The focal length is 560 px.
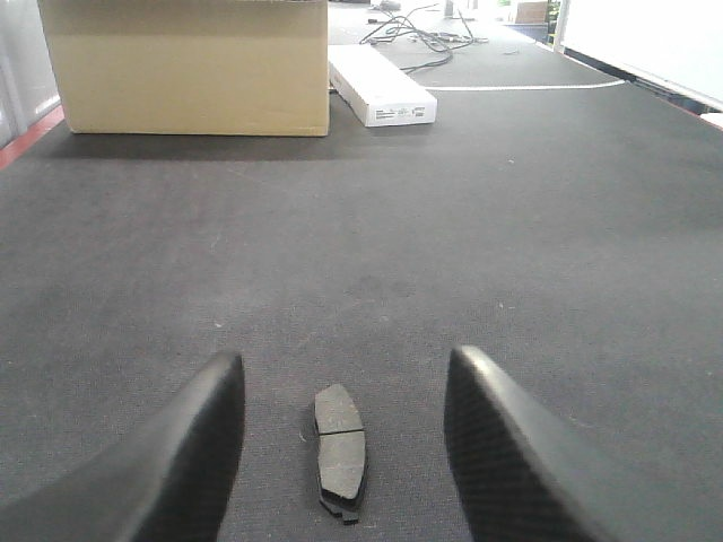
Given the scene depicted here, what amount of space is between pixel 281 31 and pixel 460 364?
0.89 m

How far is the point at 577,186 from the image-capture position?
82.8 cm

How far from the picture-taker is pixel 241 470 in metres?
0.39

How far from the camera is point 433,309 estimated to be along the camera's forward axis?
1.808 ft

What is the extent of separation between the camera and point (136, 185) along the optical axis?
2.646 feet

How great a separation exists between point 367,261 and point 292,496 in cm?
30.8

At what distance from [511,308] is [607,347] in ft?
0.30

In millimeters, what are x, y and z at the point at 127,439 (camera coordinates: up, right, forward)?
(-27, -31, 79)

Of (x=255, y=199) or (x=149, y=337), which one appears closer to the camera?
(x=149, y=337)

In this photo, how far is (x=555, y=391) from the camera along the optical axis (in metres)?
0.46

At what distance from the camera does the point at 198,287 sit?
0.58 metres

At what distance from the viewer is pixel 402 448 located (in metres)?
0.40

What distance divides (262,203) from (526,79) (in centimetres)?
93.3

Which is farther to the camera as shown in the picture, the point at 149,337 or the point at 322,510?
the point at 149,337

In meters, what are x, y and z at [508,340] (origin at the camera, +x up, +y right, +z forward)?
(-0.086, 0.146, 0.511)

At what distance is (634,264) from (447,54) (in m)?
1.21

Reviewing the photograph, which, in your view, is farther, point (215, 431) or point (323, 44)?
point (323, 44)

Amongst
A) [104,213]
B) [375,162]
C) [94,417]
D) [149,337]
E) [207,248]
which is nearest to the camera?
[94,417]

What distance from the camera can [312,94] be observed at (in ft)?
3.17

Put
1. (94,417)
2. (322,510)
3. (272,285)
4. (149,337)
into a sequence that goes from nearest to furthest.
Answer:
(322,510)
(94,417)
(149,337)
(272,285)

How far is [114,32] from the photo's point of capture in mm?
894

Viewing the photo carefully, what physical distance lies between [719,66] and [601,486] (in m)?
1.35

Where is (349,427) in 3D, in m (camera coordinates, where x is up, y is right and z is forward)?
(-0.130, 0.000, 0.403)
